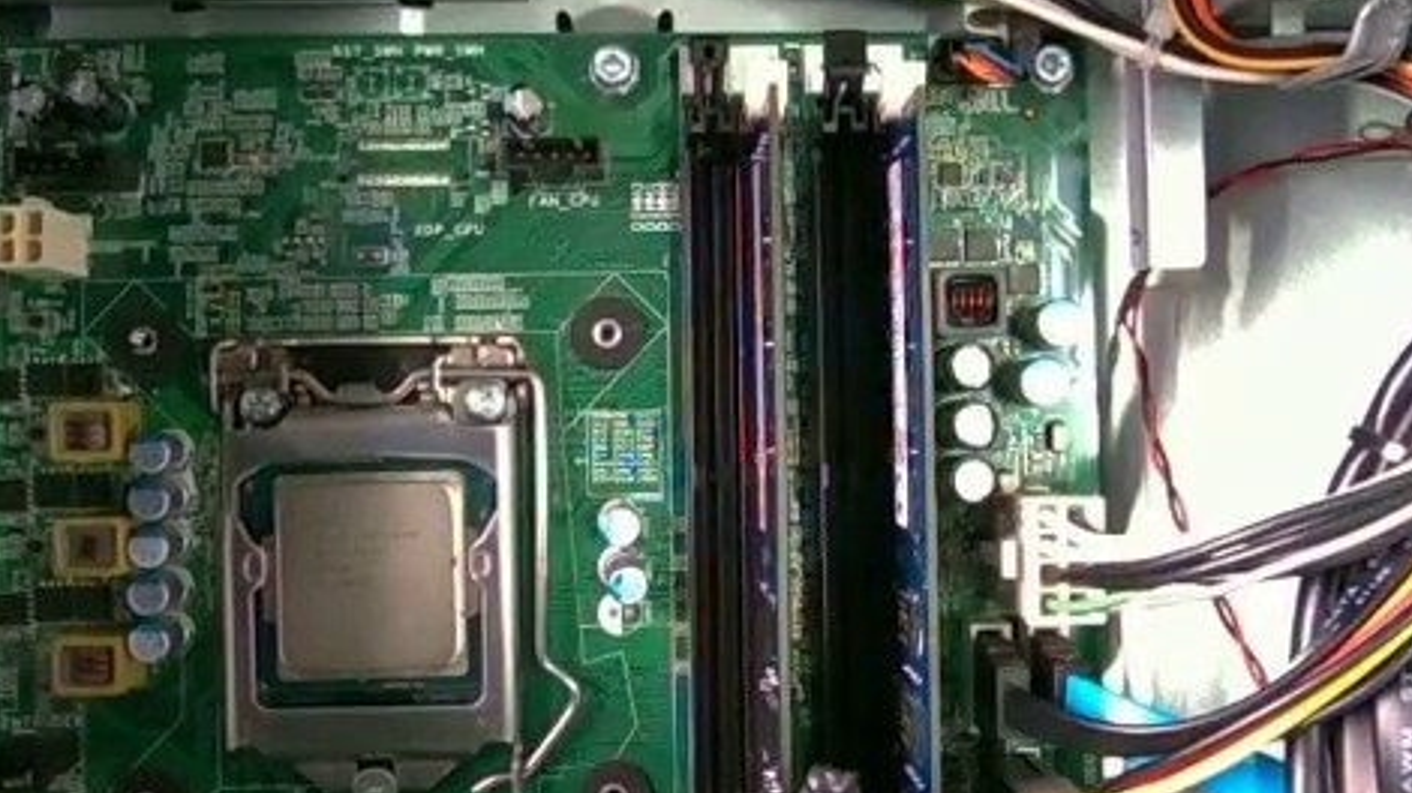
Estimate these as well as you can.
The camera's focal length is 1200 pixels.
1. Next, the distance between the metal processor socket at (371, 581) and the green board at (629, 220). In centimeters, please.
Roughly 7.1 centimeters
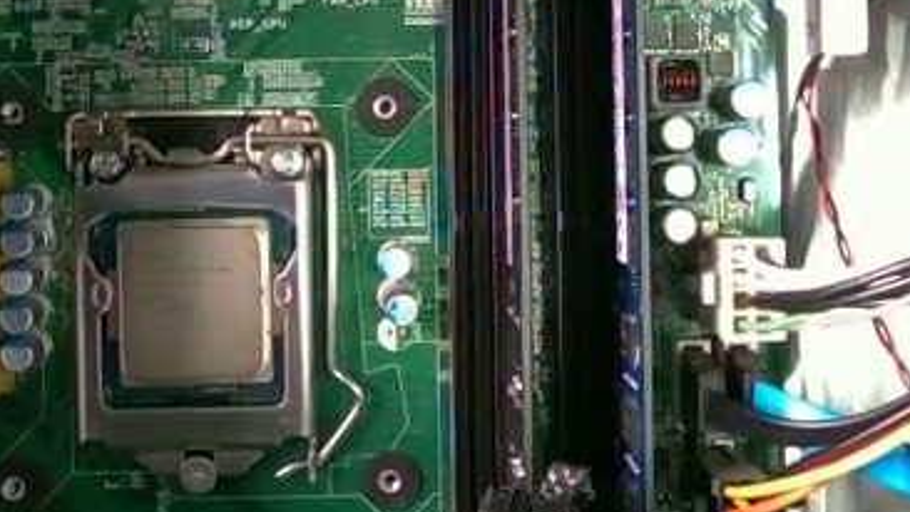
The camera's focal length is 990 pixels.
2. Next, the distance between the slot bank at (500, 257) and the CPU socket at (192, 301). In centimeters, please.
Roughly 6.1 centimeters
